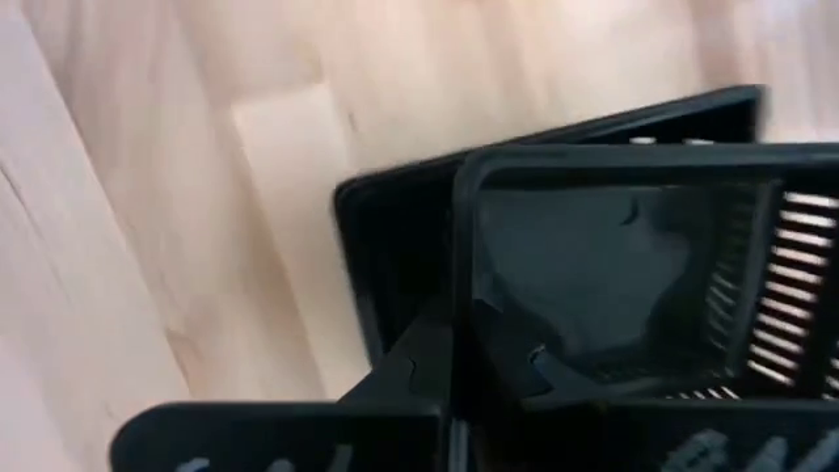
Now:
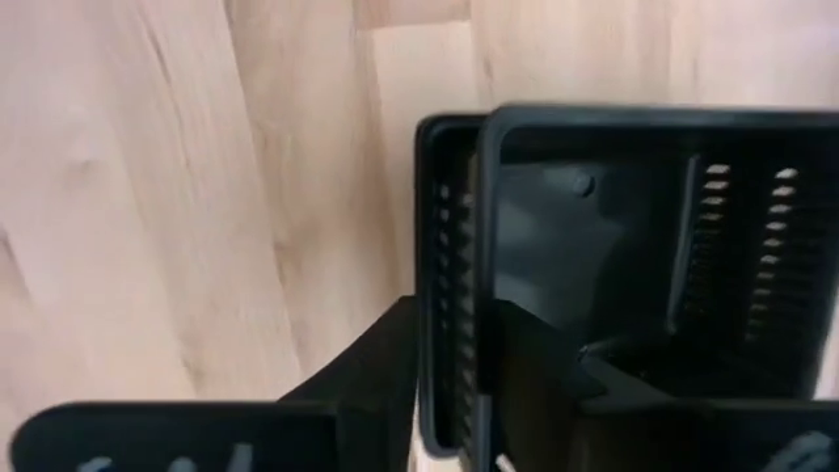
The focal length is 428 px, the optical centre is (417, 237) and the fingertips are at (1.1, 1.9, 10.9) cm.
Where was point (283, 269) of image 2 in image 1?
[182, 358]
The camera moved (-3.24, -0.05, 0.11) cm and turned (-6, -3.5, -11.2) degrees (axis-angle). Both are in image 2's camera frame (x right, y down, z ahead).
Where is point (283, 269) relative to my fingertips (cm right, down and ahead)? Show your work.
Same point in image 1: (182, 358)
Lens distortion: small
Corrected for the turn = (182, 358) rotated by (6, 3.5, 11.2) degrees = (205, 265)
Parallax in x = 205 - 283 = -78 px
Pixels from centre = 205 - 417 = -212 px
Depth = (focal length * move right - pixels from centre * move ahead) / parallax = (428 * (-3.24) - (-212) * 0.11) / (-78) = (-1386.72 - (-23.32)) / (-78) = -1363.4 / (-78) = 17.5 cm
Right of the camera = (x - centre x) * depth / focal length = (283 - 417) * 17.5 / 428 = -5.5 cm
Down from the camera = (y - centre y) * depth / focal length = (269 - 237) * 17.5 / 428 = 1.3 cm
Offset = (right, down, depth) - fingertips = (-5.5, 1.3, 17.5) - (1.1, 1.9, 10.9) = (-6.6, -0.6, 6.6) cm
If I closed now, would that point be between the fingertips? no
